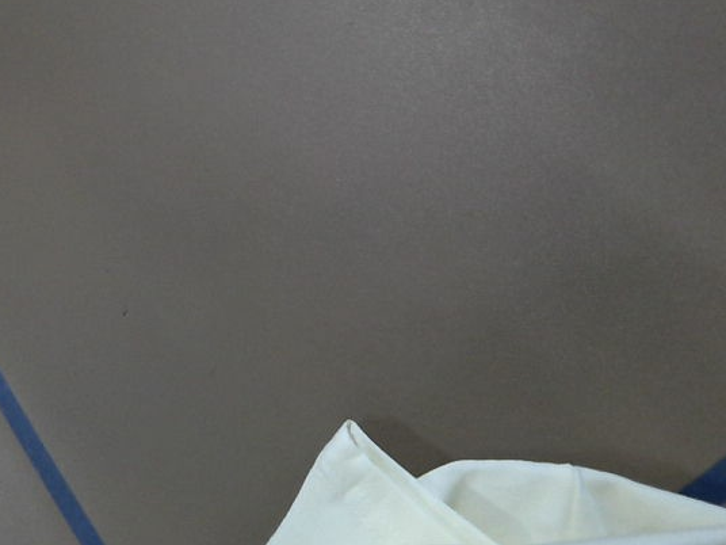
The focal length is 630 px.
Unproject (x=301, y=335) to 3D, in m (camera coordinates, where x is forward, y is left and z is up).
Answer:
(0.241, 0.024, -0.024)

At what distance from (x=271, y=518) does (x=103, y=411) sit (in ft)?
0.294

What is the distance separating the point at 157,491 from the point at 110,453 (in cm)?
2.8

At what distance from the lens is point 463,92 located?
23.1 cm

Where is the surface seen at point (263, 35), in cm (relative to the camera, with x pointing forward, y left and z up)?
(26.0, 4.1, 9.8)

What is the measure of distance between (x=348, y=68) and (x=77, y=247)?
0.145 metres

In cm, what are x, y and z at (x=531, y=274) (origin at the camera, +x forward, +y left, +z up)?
(21.6, -5.7, -0.1)

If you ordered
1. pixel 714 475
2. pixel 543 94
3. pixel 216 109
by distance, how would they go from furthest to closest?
pixel 216 109 → pixel 543 94 → pixel 714 475

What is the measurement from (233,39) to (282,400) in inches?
5.97

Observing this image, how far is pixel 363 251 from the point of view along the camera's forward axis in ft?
0.775

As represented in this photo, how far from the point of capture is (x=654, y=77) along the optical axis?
8.31 inches

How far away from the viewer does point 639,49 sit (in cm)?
21.4

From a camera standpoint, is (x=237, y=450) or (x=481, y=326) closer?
(x=481, y=326)

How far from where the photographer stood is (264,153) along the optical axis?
254mm

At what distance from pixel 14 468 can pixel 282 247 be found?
0.164 m

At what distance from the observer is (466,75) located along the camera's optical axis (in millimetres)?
231

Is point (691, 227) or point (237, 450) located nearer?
point (691, 227)

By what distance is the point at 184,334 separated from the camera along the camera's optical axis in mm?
257

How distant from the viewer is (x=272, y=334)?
0.802ft

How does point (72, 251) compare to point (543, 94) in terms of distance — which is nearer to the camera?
point (543, 94)

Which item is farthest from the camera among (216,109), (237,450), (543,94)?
(216,109)

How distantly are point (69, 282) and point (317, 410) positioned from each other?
0.435ft

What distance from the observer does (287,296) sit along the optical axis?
0.802 ft
